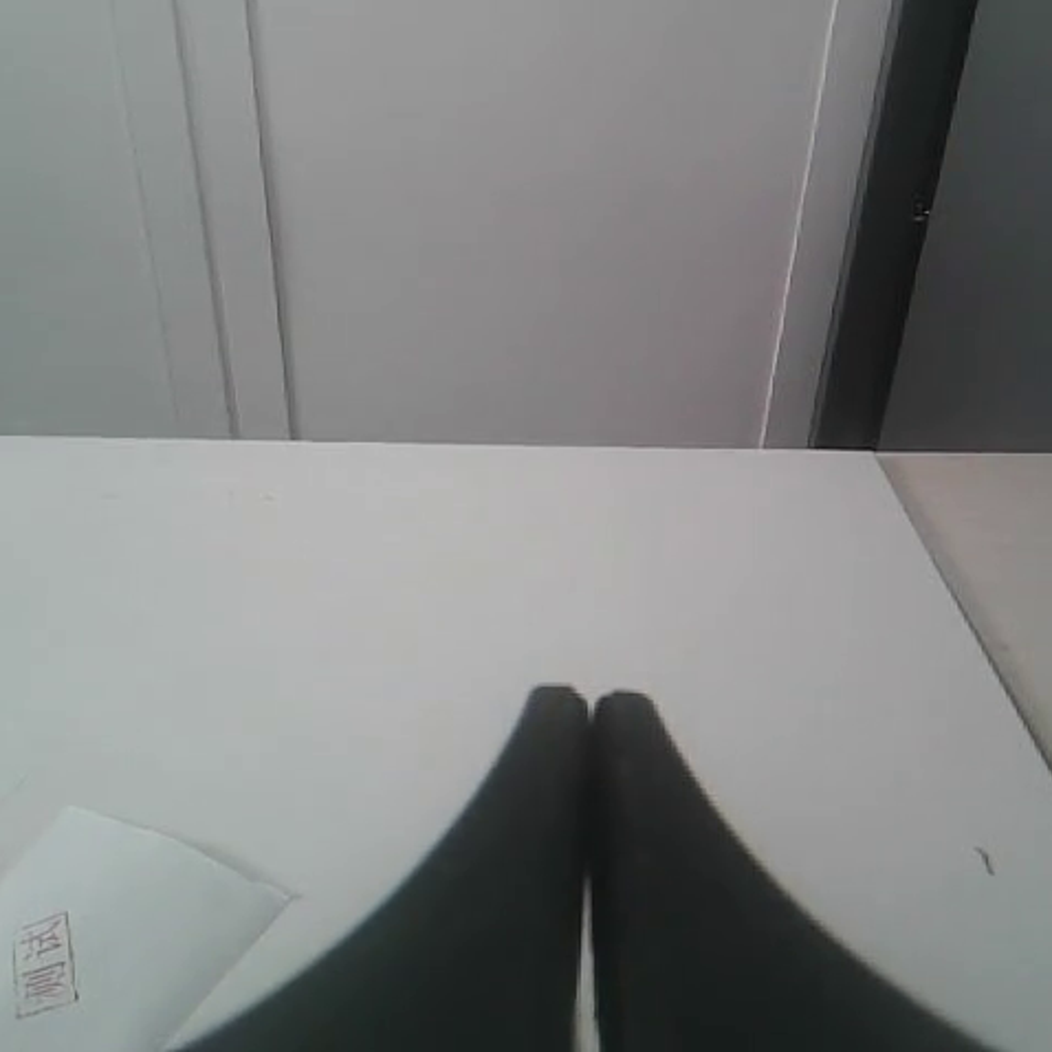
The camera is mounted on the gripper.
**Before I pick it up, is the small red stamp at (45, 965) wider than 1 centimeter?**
yes

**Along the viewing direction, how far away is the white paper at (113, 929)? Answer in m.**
~0.42 meters

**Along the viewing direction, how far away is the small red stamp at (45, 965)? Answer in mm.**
~407 millimeters

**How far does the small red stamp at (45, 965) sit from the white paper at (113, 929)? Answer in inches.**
~1 inch

